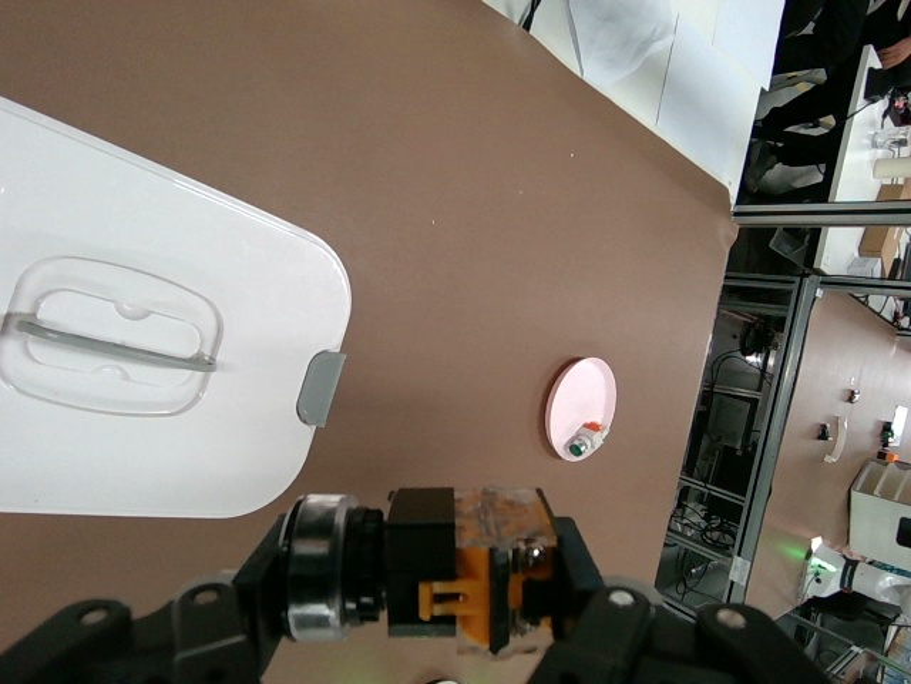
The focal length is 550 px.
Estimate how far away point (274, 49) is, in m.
0.54
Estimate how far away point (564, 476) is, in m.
0.97
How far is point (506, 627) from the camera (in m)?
0.12
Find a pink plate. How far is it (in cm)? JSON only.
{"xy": [577, 392], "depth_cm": 93.3}
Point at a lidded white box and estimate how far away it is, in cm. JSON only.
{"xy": [144, 187], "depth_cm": 36.0}
